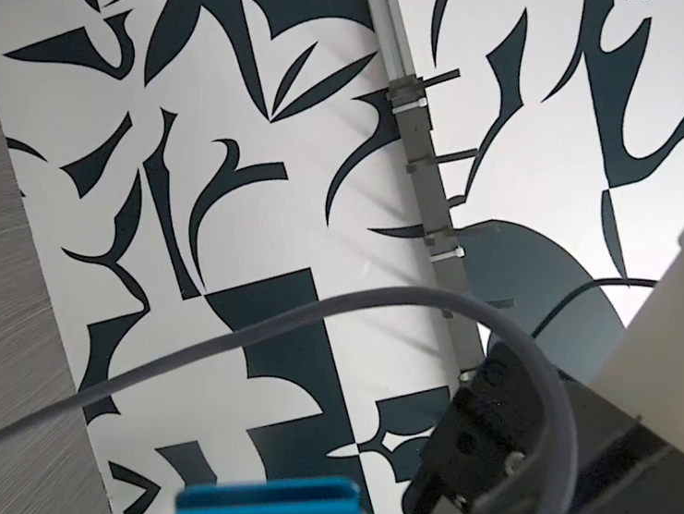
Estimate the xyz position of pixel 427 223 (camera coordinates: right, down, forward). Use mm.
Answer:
(88, -37, 701)

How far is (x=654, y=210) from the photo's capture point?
0.716m

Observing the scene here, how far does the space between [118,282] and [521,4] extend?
0.552 metres

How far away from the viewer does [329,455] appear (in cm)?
78.1

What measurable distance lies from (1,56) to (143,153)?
214 mm

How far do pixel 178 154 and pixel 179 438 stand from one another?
0.340 meters

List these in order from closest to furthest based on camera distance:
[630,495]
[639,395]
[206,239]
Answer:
[630,495] < [639,395] < [206,239]

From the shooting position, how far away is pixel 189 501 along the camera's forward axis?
7.8cm

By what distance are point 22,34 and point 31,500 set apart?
1.643 ft

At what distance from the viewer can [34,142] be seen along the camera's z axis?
721 mm

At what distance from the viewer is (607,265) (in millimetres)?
728

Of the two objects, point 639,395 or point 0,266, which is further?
point 0,266

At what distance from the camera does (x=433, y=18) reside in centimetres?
68.6

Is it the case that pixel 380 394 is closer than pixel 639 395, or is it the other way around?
pixel 639 395

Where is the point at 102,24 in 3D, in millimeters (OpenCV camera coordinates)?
(-290, -262, 695)

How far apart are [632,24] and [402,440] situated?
0.497 m

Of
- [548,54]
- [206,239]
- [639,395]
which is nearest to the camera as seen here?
[639,395]

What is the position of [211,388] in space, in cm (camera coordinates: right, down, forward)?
(-16.9, 15.3, 77.4)

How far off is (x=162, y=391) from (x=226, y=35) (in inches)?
16.58

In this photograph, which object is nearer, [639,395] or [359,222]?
[639,395]

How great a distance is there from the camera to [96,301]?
757mm

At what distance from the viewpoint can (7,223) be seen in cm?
63.0

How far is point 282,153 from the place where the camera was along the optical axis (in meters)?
0.716
